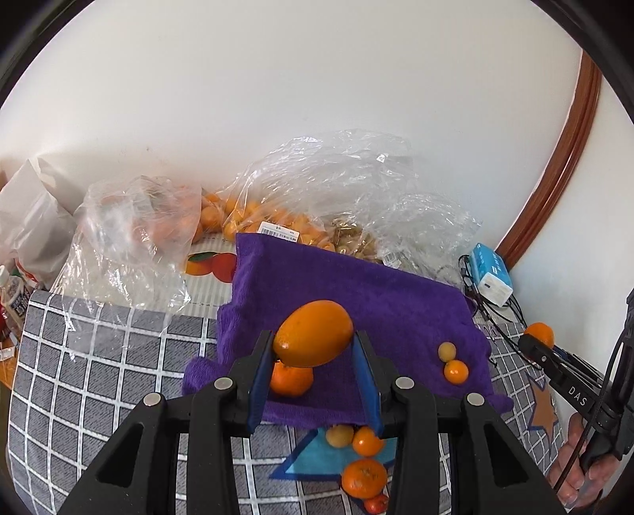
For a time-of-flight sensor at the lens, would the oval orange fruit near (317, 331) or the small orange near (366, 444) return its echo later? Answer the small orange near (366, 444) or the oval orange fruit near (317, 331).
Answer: the small orange
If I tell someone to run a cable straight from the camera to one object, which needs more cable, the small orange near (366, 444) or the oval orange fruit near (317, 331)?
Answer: the small orange
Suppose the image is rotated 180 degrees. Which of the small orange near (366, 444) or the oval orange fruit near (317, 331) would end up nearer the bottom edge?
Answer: the oval orange fruit
